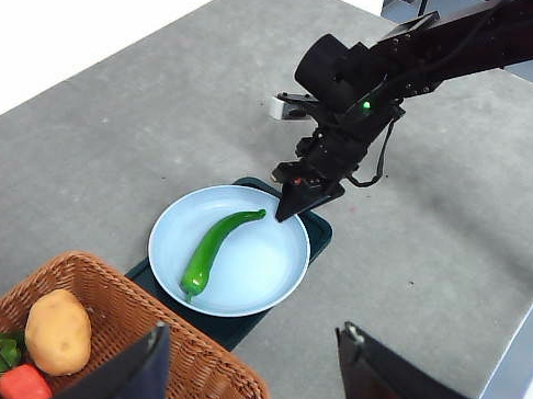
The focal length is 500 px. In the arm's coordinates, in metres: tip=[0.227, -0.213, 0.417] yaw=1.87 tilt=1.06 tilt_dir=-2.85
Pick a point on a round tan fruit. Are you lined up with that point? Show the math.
Round tan fruit: pixel (57, 332)
Spot straight below the gripper: below the image
Error right in the image ≈ -0.193 m
Error up in the image ≈ 0.184 m
Image right, in the arm's axes = (cos(yaw), sin(yaw)) = (cos(1.87), sin(1.87)) = (-0.295, 0.956)
Image up, in the arm's axes = (-sin(yaw), cos(yaw)) = (-0.956, -0.295)
Move = error right * image right + error up * image up = -0.193 * (-0.295, 0.956) + 0.184 * (-0.956, -0.295) = (-0.119, -0.239) m
Goal = tip + move = (0.227, -0.213) + (-0.119, -0.239) = (0.108, -0.452) m
Distance to move = sqrt((-0.119)^2 + (-0.239)^2) = 0.267 m
Lined up (within 0.02 m)? 0.267 >= 0.02, so no
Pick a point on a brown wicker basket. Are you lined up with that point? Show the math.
Brown wicker basket: pixel (215, 380)
Spot straight below the gripper: below the image
Error right in the image ≈ -0.040 m
Error up in the image ≈ 0.153 m
Image right, in the arm's axes = (cos(yaw), sin(yaw)) = (cos(1.87), sin(1.87)) = (-0.295, 0.956)
Image up, in the arm's axes = (-sin(yaw), cos(yaw)) = (-0.956, -0.295)
Move = error right * image right + error up * image up = -0.040 * (-0.295, 0.956) + 0.153 * (-0.956, -0.295) = (-0.134, -0.083) m
Goal = tip + move = (0.227, -0.213) + (-0.134, -0.083) = (0.093, -0.296) m
Distance to move = sqrt((-0.134)^2 + (-0.083)^2) = 0.158 m
Lined up (within 0.02 m)? 0.158 >= 0.02, so no
